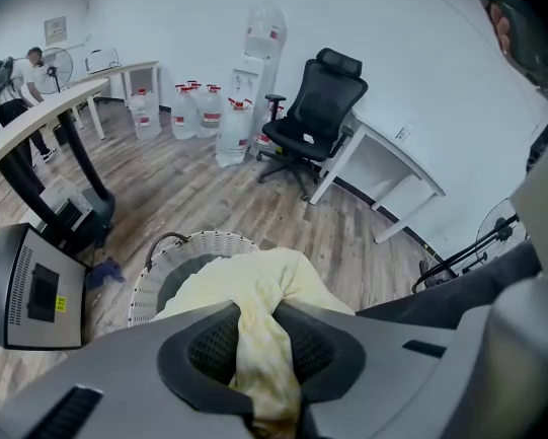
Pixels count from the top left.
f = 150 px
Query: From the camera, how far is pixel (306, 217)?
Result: Approximately 1.33 metres.
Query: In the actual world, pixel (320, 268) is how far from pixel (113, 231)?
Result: ~1.47 metres
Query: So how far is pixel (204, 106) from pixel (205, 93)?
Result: Estimated: 0.16 metres.
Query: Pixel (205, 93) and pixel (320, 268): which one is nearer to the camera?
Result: pixel (320, 268)
